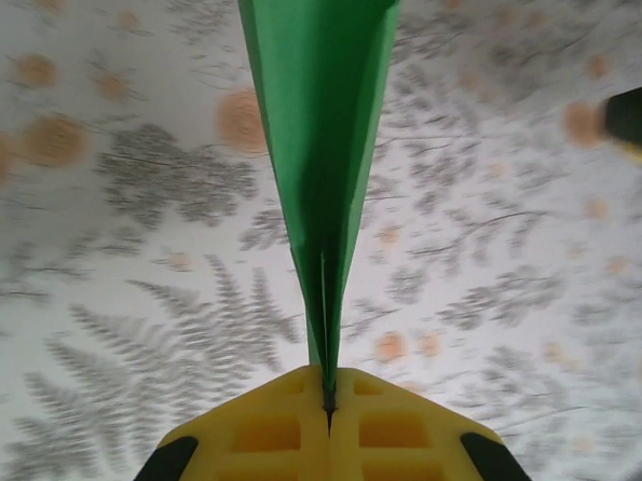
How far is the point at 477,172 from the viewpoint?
0.29 metres

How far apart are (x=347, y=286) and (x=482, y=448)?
0.20 metres

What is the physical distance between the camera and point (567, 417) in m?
0.29

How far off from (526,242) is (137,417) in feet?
0.90

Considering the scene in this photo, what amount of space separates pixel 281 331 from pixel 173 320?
0.198 feet

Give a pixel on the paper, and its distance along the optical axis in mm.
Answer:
[319,115], 88 mm

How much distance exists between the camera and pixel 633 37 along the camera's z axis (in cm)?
35.6

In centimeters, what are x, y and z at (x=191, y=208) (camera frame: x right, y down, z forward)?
(-7.3, -1.8, 23.8)

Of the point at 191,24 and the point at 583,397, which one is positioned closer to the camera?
the point at 191,24

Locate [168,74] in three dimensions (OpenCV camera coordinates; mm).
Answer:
(-88, -96, 242)

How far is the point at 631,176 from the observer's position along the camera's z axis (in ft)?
1.11

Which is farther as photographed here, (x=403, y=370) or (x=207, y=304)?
(x=403, y=370)

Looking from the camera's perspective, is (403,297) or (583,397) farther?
(583,397)

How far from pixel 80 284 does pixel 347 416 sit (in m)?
0.20

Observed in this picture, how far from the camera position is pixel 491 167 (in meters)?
0.30

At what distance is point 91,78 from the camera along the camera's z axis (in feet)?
0.75

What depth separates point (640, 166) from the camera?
0.34 m

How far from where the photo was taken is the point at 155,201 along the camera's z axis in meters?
0.23
